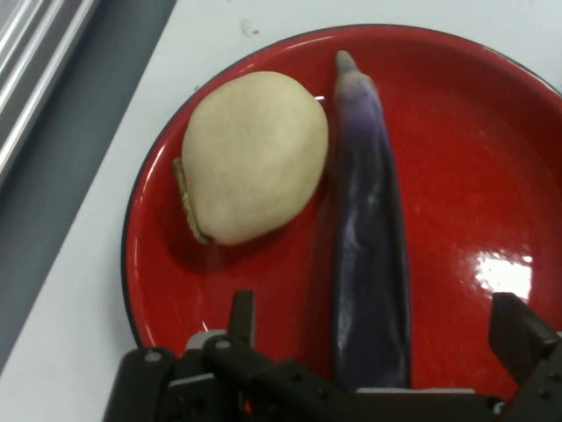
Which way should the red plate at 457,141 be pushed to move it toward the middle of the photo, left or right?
Left
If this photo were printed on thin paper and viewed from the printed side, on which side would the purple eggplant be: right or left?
Right
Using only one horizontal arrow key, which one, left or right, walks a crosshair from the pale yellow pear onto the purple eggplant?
Right
